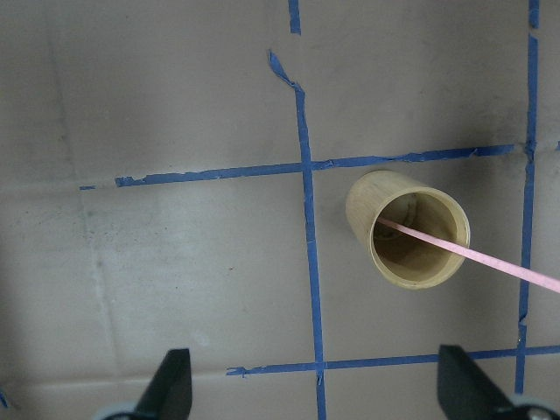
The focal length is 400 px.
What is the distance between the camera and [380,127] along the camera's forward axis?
0.426 m

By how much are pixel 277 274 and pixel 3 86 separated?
0.356 m

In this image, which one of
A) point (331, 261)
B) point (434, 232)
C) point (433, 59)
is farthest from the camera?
point (331, 261)

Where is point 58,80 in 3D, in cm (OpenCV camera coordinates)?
(-23.8, -13.3, 42.2)

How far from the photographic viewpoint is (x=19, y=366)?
49.2cm

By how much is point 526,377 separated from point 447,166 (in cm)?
27.8

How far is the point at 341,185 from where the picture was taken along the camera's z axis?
43.9cm

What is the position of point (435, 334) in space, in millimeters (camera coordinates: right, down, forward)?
(176, 149, 473)

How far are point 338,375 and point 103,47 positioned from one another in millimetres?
450

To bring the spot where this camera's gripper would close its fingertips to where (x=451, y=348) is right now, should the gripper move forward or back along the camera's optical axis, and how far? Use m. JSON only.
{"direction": "back", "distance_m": 0.021}

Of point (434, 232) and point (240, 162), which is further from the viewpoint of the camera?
point (240, 162)

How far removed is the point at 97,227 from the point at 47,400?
0.239 m

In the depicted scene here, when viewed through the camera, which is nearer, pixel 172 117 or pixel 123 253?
pixel 172 117

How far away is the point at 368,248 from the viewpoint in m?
0.320

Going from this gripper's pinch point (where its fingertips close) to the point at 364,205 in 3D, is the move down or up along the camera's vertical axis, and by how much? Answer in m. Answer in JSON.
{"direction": "up", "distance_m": 0.062}

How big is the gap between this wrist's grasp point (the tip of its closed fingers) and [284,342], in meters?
0.334

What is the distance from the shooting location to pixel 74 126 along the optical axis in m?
0.431

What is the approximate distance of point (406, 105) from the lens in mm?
421

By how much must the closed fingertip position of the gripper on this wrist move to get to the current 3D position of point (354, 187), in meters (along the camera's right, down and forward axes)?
(0.062, -0.081, 0.264)

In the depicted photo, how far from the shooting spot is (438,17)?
0.402 m

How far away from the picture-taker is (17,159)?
44.0 centimetres

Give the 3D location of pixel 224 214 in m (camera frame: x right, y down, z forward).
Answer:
(-0.067, 0.008, 0.448)

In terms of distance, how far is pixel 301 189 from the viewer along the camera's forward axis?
441mm

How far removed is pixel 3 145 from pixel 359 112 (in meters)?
0.385

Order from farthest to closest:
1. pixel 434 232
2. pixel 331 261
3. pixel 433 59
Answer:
pixel 331 261, pixel 433 59, pixel 434 232

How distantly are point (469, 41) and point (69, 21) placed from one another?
40.6cm
